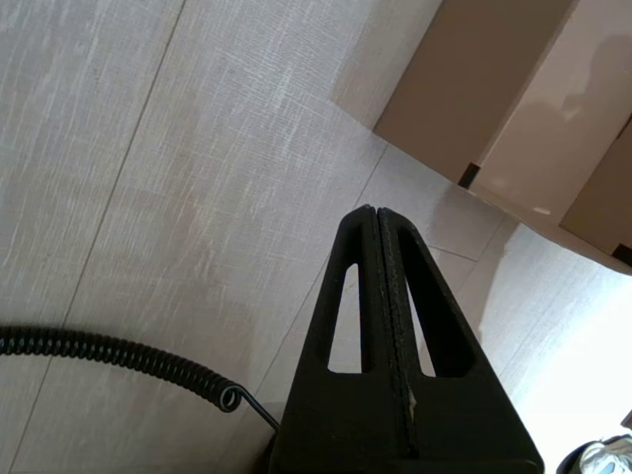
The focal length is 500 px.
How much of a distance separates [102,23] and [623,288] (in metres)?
0.79

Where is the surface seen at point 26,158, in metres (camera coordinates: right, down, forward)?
(-0.187, -0.051, 0.329)

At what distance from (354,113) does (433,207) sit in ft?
0.47

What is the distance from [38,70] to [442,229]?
38.2 centimetres

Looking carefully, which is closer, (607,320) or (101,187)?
(101,187)

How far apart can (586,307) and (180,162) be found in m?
0.65

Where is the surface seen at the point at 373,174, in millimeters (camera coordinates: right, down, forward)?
(51, -56, 453)

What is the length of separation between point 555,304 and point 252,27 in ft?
1.88

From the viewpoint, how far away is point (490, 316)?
0.64 meters

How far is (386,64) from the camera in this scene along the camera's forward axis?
405 millimetres

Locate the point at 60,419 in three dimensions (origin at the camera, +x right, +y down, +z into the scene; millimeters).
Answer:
(-220, 158, 432)

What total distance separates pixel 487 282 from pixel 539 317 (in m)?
0.16

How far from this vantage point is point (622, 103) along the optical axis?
0.55 metres

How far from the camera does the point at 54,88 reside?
317mm

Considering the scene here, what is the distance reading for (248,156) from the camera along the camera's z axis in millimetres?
394

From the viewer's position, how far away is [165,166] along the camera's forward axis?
1.215 feet

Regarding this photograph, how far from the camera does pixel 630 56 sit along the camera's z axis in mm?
519

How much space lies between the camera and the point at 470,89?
35.1 cm

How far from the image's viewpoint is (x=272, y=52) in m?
0.36
